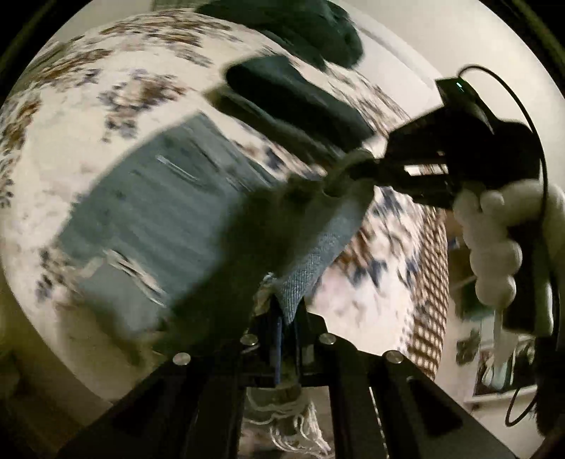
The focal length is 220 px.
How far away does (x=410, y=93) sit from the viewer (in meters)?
1.223

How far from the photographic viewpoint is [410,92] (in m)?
1.219

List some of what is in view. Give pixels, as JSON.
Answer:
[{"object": "floral bedsheet", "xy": [71, 117]}]

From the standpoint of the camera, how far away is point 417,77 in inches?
43.26

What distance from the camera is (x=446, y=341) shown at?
1.099m

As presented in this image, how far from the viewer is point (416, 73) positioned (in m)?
1.087

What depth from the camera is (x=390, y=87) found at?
127.2 centimetres
